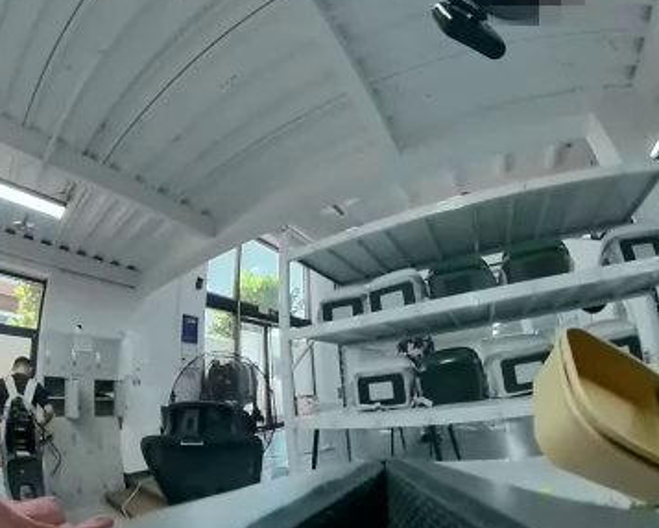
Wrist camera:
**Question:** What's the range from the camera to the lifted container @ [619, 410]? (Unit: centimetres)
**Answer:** 15.1

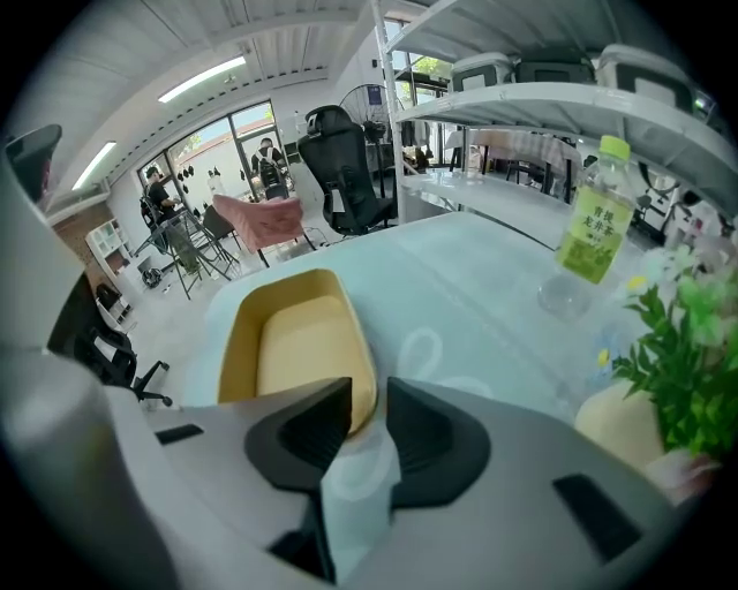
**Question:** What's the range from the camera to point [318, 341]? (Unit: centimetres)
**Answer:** 16.2

